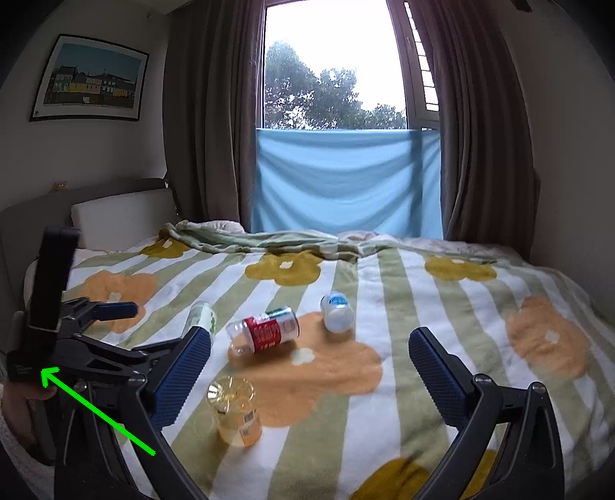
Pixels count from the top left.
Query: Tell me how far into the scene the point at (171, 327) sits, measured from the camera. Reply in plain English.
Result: Approximately 43.9cm.
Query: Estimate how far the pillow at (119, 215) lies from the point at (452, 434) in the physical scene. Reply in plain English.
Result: About 128.0cm.
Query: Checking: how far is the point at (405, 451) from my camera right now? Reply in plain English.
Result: Depth: 18.1cm.
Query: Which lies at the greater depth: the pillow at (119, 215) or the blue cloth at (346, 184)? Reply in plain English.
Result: The blue cloth is farther.
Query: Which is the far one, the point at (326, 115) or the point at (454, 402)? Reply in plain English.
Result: The point at (326, 115) is the more distant one.
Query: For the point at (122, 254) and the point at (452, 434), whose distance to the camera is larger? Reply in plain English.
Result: The more distant is the point at (122, 254).
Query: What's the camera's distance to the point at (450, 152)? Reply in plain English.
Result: 88.0cm from the camera.
